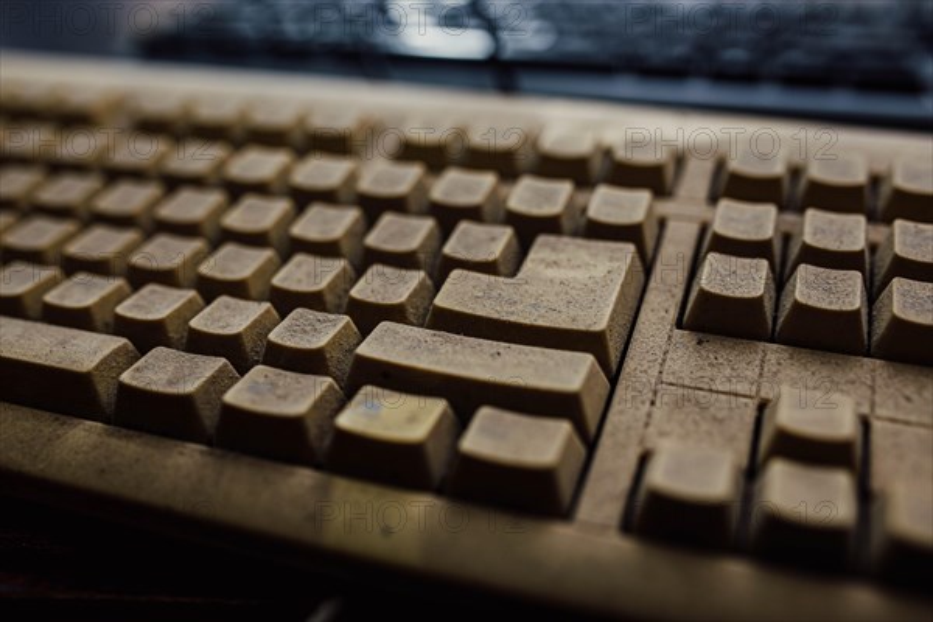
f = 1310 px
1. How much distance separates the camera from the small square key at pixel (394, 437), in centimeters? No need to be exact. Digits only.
22
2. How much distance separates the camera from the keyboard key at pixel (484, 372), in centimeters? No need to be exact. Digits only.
23
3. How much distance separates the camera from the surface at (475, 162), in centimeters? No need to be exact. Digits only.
30
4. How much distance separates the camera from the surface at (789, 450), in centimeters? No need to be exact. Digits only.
22
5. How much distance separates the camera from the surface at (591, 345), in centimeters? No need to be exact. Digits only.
24
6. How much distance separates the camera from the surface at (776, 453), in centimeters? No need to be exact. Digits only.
22
